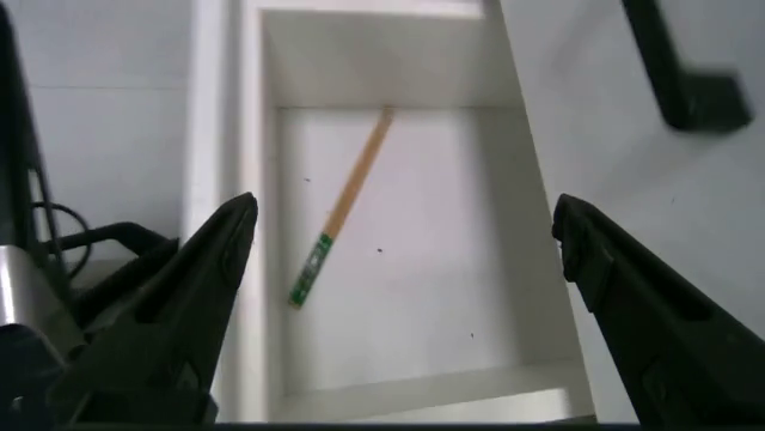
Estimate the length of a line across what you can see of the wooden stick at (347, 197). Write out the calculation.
Actual size ≈ 23.3 cm
Endpoints: (293, 306), (391, 110)
Size in pixels = √((391 − 293)² + (306 − 110)²) = 219 px
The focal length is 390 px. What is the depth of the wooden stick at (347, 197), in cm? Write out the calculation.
Depth = focal length × actual size ÷ size in pixels = 390 × 23.3 ÷ 219 = 41.5 cm
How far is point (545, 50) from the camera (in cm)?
24.1
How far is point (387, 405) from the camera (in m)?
0.269
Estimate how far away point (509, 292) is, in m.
0.392
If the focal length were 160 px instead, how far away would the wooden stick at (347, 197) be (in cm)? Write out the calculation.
Depth = focal length × actual size ÷ size in pixels = 160 × 23.3 ÷ 219 = 17.0 cm
